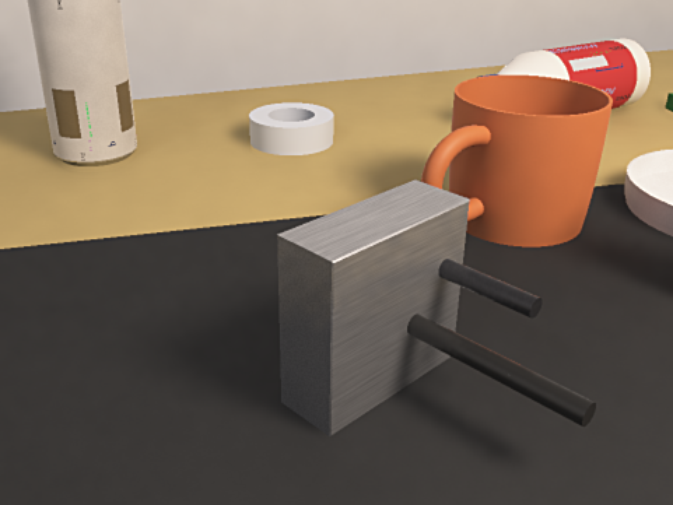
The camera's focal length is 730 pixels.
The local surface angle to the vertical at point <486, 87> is 0°.
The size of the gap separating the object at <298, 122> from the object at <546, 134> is 11.2 cm.
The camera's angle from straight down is 62°.
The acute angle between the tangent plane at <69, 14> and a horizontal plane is 90°.
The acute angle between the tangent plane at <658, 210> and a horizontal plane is 85°.
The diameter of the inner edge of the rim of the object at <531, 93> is 7.4 cm.
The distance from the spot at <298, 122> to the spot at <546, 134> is 19.3 cm.
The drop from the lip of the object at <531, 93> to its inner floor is 6.5 cm.
